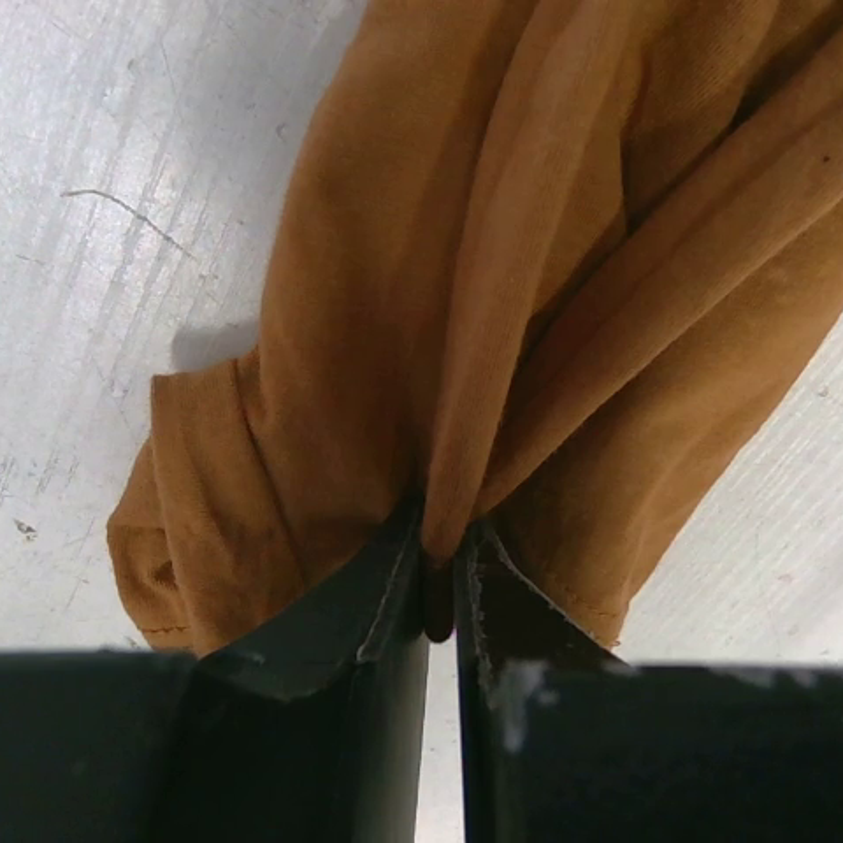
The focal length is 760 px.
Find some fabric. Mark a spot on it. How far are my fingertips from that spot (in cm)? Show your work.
Where the fingertips would meet: at (442, 517), depth ≈ 14.9 cm
Fabric: at (610, 180), depth ≈ 11.2 cm
Ahead = object depth - fingertip depth = 11.2 - 14.9 = -3.7 cm
Right of the fingertips ≈ 2.6 cm
Down from the fingertips ≈ -5.4 cm
Straight-line distance = sqrt(ahead^2 + right^2 + down^2) = sqrt((-3.7)^2 + 2.6^2 + (-5.4)^2) = 7.0 cm
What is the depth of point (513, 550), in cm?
13.8
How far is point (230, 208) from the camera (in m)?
0.117
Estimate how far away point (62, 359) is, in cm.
12.5
